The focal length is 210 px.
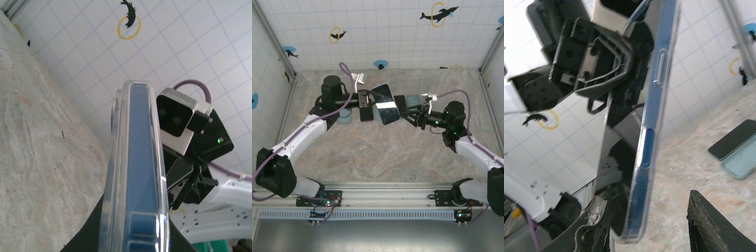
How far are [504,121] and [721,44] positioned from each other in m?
0.825

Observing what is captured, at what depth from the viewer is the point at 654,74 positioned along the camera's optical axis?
10.6 centimetres

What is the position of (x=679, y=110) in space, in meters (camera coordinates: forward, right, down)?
(0.795, 0.195, -0.061)

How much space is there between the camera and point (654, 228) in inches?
17.44

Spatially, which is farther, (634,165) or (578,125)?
(578,125)

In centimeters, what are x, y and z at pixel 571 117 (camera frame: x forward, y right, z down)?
(75.0, -20.5, -2.9)

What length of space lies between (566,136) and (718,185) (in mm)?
546

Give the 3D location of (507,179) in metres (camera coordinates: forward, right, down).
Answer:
(0.422, -0.242, 0.106)

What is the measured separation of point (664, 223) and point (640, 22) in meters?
0.413

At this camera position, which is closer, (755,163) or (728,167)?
(755,163)

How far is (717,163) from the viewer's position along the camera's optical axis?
487 mm

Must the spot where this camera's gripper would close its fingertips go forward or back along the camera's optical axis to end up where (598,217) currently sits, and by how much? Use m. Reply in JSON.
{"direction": "back", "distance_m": 0.017}

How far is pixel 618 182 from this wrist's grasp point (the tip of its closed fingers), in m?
0.030

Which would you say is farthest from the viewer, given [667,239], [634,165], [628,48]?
[667,239]

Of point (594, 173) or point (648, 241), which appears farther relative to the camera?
point (594, 173)

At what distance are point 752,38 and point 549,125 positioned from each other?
0.793m

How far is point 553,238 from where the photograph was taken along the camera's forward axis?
459 mm

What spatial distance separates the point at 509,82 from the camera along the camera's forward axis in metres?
0.300

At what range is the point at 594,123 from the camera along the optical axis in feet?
2.513

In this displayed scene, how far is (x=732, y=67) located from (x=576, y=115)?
0.625 m

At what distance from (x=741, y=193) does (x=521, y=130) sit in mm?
705

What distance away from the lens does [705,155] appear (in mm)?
542

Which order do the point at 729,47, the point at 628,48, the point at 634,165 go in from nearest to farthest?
the point at 634,165, the point at 628,48, the point at 729,47

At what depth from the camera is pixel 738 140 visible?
0.493 metres

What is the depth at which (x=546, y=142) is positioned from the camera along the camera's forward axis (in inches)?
30.10

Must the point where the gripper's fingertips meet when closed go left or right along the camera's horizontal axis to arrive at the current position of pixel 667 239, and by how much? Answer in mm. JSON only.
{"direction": "right", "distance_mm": 66}

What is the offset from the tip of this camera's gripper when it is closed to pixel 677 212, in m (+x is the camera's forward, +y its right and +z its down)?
(0.345, 0.095, 0.153)
